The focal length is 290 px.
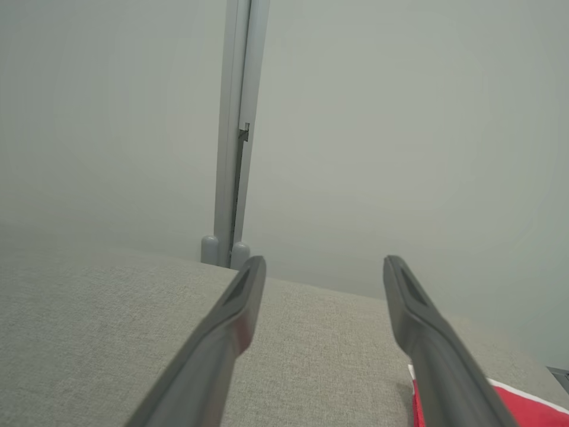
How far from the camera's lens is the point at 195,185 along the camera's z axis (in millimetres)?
655

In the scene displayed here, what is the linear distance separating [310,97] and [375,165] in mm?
178

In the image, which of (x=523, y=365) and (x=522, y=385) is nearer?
(x=522, y=385)

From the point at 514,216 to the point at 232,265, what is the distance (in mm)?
631

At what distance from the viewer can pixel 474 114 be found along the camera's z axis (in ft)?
1.679

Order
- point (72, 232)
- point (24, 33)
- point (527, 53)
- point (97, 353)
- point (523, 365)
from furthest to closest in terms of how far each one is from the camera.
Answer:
point (72, 232), point (24, 33), point (527, 53), point (523, 365), point (97, 353)

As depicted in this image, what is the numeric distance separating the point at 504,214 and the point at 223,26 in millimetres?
647

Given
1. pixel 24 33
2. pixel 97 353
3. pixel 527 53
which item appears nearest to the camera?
pixel 97 353

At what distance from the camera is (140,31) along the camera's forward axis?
0.566m

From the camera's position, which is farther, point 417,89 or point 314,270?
point 314,270

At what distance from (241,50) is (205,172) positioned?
0.242 m

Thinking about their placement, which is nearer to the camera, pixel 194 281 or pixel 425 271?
pixel 194 281

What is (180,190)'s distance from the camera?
0.665 m

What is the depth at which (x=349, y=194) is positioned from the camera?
1.984 ft

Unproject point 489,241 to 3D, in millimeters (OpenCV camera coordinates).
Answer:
(443, 58, 581)

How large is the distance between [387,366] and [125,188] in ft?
2.110

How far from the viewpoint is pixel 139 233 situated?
0.720 m

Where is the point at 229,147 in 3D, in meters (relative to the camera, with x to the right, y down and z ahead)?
(-0.108, -0.133, 0.620)

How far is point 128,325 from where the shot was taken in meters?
0.256

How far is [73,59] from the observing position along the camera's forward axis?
601 millimetres

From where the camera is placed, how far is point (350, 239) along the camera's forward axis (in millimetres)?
640

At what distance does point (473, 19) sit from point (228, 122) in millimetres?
465

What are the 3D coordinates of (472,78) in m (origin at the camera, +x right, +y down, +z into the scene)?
(0.332, -0.240, 0.495)
